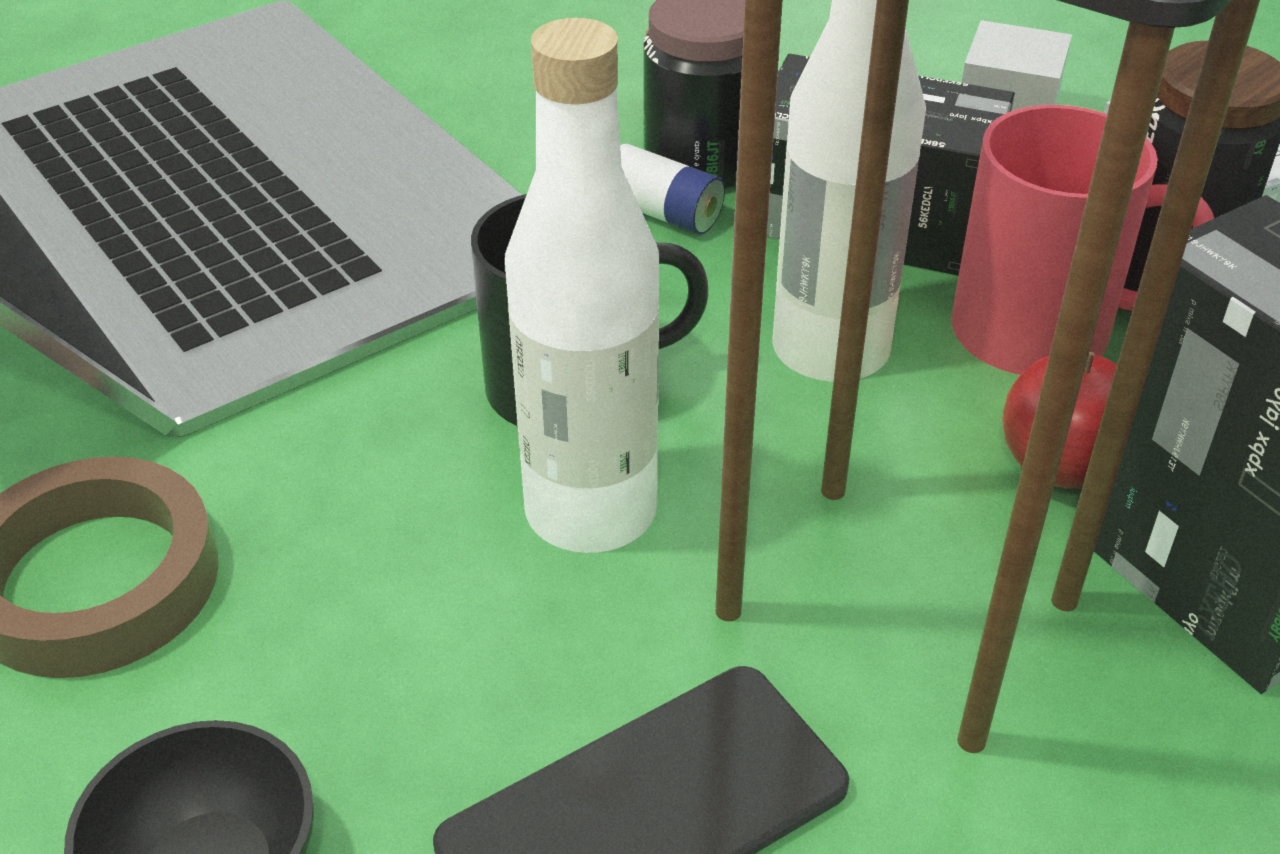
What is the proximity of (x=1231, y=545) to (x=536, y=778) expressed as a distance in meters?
0.282

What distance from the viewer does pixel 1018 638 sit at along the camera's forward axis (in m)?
0.618

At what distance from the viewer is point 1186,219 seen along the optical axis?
493mm

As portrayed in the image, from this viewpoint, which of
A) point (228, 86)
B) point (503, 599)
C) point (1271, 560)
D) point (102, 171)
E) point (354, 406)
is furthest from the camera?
point (228, 86)

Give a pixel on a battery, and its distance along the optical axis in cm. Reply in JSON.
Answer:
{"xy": [673, 190], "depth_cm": 81.0}

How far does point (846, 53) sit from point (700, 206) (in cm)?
19.0

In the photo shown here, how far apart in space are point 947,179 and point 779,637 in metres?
0.276

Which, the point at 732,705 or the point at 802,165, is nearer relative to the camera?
the point at 732,705

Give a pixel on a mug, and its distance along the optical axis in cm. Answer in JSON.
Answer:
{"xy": [1039, 233], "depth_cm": 68.4}

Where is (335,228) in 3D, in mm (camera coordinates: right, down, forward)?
(-165, -108, 810)

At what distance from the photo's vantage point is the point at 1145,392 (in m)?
0.587

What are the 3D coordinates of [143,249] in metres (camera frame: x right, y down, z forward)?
(-0.265, -0.095, 0.798)

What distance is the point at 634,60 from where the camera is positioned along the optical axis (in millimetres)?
968

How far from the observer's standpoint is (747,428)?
55.1cm

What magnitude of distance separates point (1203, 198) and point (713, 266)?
24.8cm

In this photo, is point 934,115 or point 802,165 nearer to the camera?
point 802,165

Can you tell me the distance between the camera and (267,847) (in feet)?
1.780

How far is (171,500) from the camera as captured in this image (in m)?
0.644

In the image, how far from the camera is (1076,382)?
448 mm
